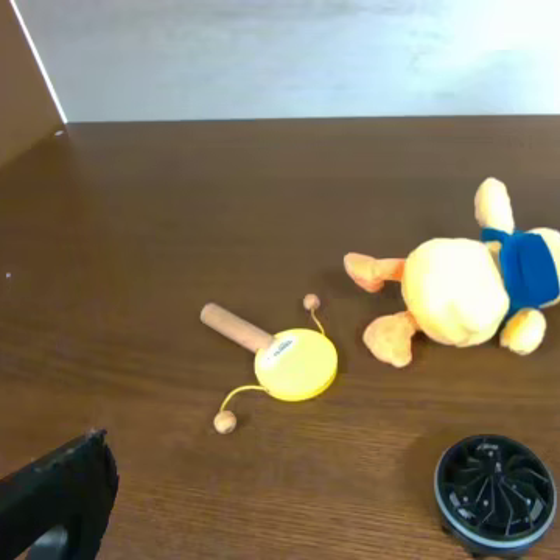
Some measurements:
Which way should a wrist camera swing, right or left, to re-center its view from the rattle to the black ribbed wheel?
Right

If the camera turned away from the black ribbed wheel by mistake, from which edge of the view would the black ribbed wheel leave, right or left?
Right

Would the black ribbed wheel have a smaller row number than the rattle in an image array where row 0 is the top?
No

When handing tools across in bottom-to-top image order, which of the black ribbed wheel or the rattle passes over first?
The black ribbed wheel

